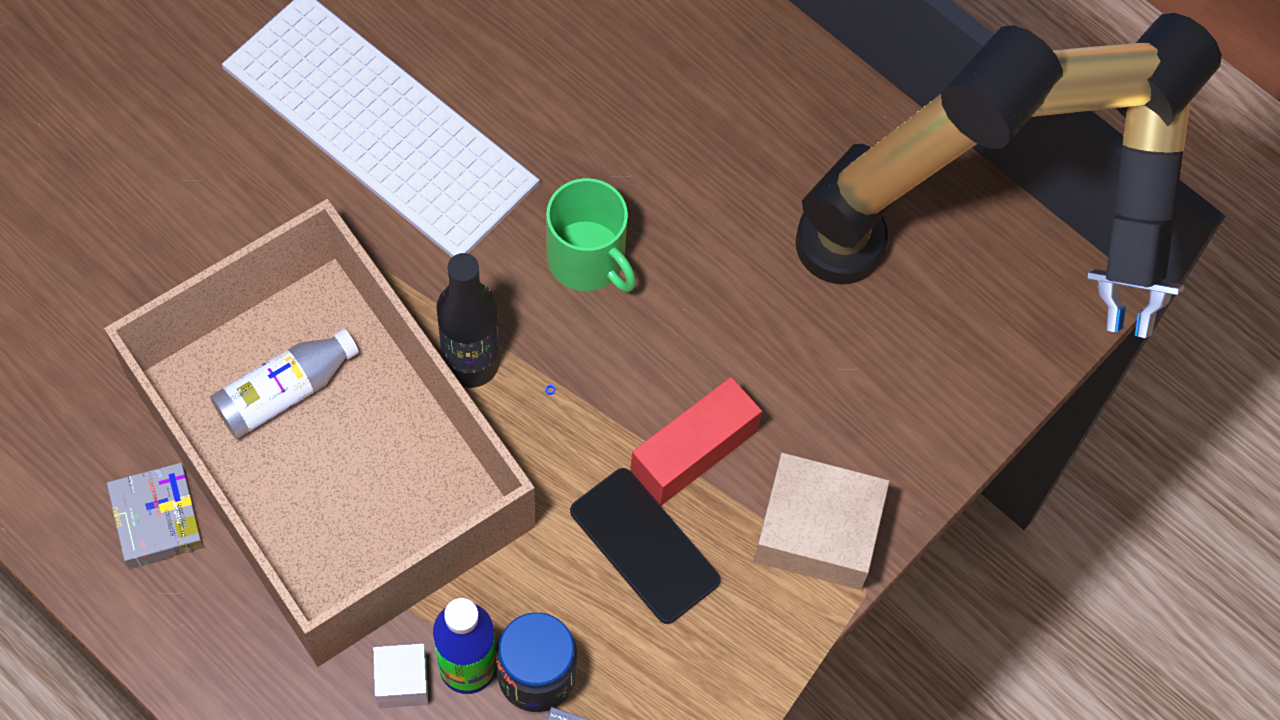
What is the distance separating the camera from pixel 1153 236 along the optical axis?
2.008 meters

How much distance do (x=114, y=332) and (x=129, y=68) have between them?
1.296 ft

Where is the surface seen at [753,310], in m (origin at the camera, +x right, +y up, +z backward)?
(0.122, 0.053, -2.319)

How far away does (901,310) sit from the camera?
232.6 cm

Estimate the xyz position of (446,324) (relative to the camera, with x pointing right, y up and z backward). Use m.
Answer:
(-0.192, 0.035, -2.143)

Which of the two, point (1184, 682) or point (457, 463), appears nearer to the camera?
point (457, 463)

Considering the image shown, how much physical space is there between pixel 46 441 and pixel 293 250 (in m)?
0.321

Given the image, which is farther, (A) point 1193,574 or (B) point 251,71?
(A) point 1193,574

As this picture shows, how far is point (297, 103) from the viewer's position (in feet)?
7.800

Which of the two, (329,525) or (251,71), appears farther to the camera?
(251,71)

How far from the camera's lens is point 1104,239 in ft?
7.678

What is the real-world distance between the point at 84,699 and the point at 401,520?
0.901 meters

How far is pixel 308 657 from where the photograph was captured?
2151 millimetres

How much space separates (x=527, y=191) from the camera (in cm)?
235.1

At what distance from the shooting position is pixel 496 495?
2221 millimetres

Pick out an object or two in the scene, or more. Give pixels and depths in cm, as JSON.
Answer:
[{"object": "bottle", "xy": [281, 382], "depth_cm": 220.7}, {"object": "cube", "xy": [400, 676], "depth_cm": 209.7}]

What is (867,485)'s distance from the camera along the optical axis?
2.181 metres

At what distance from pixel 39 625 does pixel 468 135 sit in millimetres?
1039
